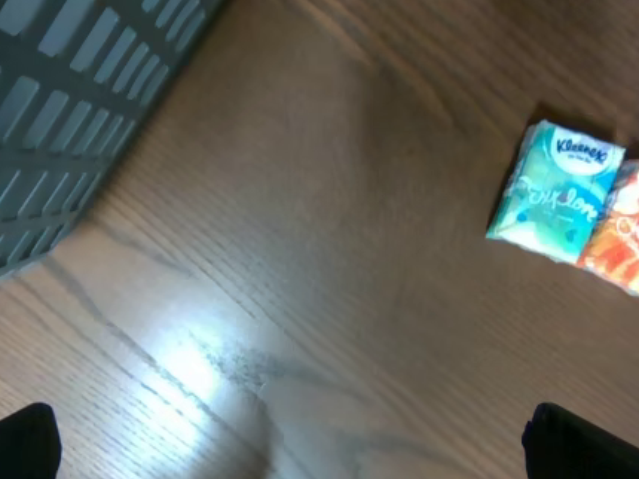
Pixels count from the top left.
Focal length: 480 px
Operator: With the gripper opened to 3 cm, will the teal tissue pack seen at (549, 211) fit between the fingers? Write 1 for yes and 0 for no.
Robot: 0
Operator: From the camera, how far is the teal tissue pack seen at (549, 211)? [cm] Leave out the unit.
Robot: 28.4
